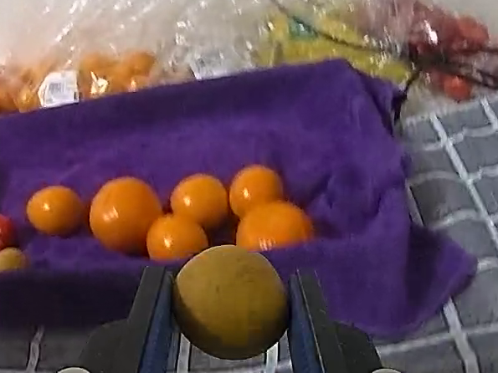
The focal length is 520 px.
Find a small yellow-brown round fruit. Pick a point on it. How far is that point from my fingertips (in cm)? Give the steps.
Where the fingertips would meet: pixel (235, 295), depth ~ 12.9 cm
Small yellow-brown round fruit: pixel (231, 309), depth ~ 10.7 cm
Ahead = object depth - fingertip depth = 10.7 - 12.9 = -2.2 cm
Right of the fingertips ~ -0.1 cm
Down from the fingertips ~ -0.3 cm
Straight-line distance = sqrt(ahead**2 + right**2 + down**2) = sqrt((-2.2)**2 + (-0.1)**2 + (-0.3)**2) = 2.2 cm
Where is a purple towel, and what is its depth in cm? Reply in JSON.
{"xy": [320, 121], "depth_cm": 37.3}
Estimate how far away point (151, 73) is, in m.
0.47
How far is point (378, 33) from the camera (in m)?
0.40
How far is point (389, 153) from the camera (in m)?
0.27
